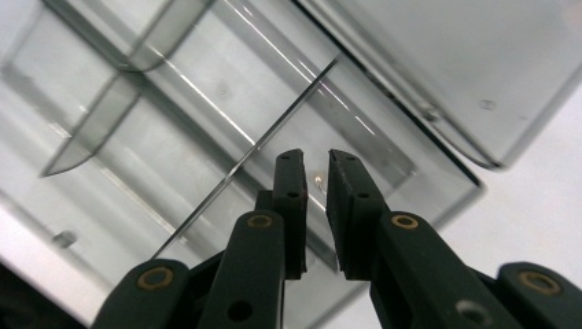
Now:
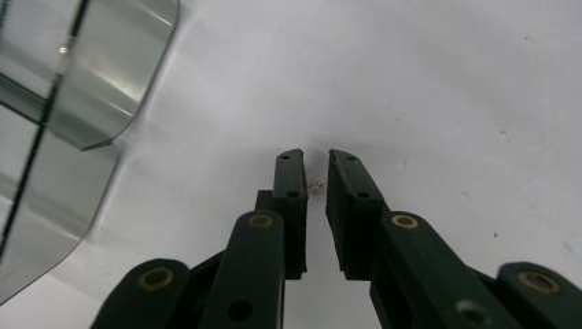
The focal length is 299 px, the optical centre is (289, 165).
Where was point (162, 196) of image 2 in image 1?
[340, 293]
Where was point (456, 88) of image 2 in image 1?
out of view
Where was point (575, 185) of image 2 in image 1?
out of view
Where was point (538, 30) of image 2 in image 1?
out of view
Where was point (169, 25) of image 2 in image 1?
[401, 176]
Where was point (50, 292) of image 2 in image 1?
out of view
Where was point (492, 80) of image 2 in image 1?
out of view
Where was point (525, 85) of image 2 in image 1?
out of view
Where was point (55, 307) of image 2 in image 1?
out of view
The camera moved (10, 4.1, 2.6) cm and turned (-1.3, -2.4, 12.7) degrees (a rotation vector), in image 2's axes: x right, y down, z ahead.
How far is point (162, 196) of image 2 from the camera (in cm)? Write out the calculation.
In image 1: (340, 293)
Lens distortion: small
Without the rotation = (340, 293) rotated by (1.3, 2.4, -12.7) degrees = (379, 271)
Parallax in x = 379 - 162 = 217 px
Pixels from centre = 379 - 289 = 90 px
Depth = (focal length · move right - pixels from centre · move ahead) / parallax = (299 · 10 - 90 · 2.6) / 217 = (2990 - 234) / 217 = 2756 / 217 = 12.7 cm
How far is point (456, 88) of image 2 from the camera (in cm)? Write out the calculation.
In image 1: out of view, so can't triangulate
Depth by eye ≈ 10.6 cm
